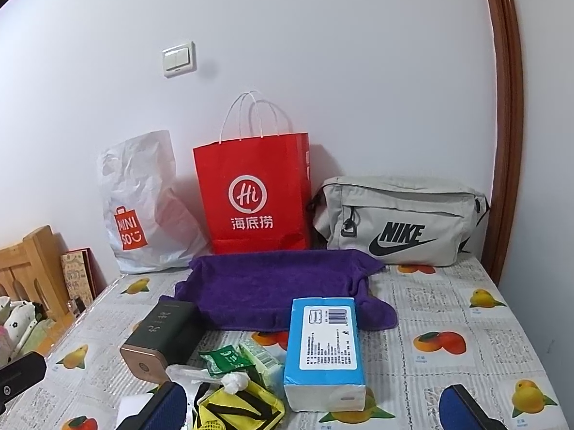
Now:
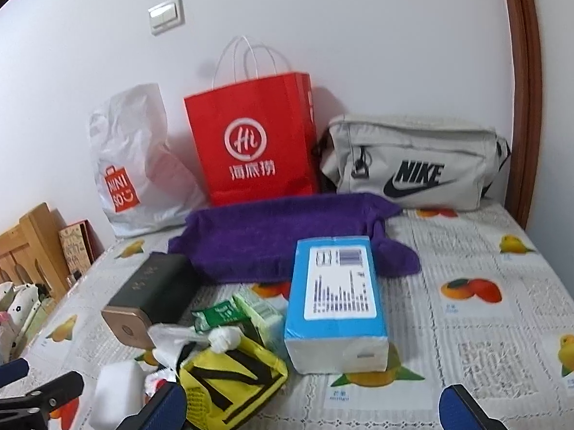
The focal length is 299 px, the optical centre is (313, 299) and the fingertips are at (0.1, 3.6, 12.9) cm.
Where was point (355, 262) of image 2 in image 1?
[341, 322]
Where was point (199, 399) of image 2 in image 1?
out of view
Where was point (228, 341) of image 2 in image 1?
[238, 384]
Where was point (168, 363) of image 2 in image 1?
[186, 399]
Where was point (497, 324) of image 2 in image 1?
[460, 372]
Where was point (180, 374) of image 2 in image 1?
[199, 410]
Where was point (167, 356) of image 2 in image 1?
[185, 393]
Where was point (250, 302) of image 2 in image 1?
[255, 351]
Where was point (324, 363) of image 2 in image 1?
[314, 403]
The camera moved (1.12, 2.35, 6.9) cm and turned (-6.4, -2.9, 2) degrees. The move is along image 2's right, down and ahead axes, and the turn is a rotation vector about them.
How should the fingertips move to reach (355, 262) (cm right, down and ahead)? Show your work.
Same point in image 1: (341, 322)
Lens distortion: small
Without the rotation = (341, 322) rotated by (6.4, 2.9, -2) degrees = (356, 287)
Shift in y = 287 - 262 = 25 px
Pixels from centre = 287 - 299 = -12 px
Depth = (focal length × move down - pixels from centre × move ahead) / shift = (299 × 2.35 - (-12) × 6.9) / 25 = (702.65 - (-82.8)) / 25 = 785.45 / 25 = 31.4 cm
Right of the camera = (x - centre x) × depth / focal length = (355 - 313) × 31.4 / 299 = 4.4 cm
Down from the camera = (y - centre y) × depth / focal length = (262 - 299) × 31.4 / 299 = -3.9 cm
Offset = (right, down, depth) - fingertips = (4.4, -3.9, 31.4) - (0.1, 3.6, 12.9) = (4.3, -7.5, 18.5) cm
Would closing now pinch that exact spot? no
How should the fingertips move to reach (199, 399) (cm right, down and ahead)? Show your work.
Same point in image 1: out of view, so can't triangulate
Estimated depth ≈ 20.9 cm
Right of the camera ≈ -8.8 cm
Down from the camera ≈ 7.7 cm
Offset = (right, down, depth) - fingertips = (-8.8, 7.7, 20.9) - (0.1, 3.6, 12.9) = (-8.9, 4.1, 8.0) cm
Would closing now pinch that exact spot? no
